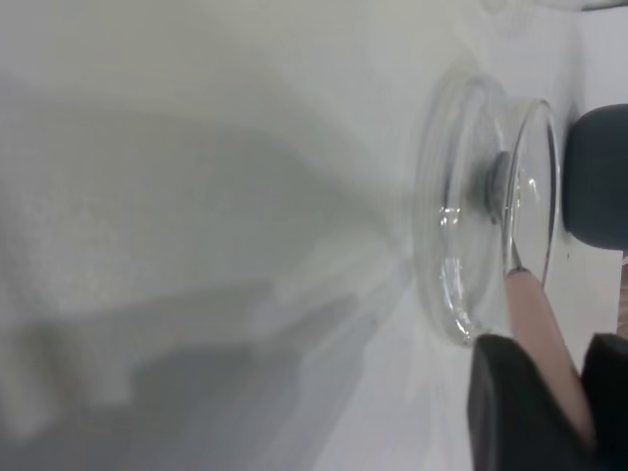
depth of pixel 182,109 Roughly 95 millimetres
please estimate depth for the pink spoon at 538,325 Roughly 140 millimetres
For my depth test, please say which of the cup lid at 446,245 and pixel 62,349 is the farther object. The cup lid at 446,245
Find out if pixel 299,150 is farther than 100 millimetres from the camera Yes
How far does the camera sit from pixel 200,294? Roughly 102 millimetres
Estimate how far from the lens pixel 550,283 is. Roughly 370 millimetres
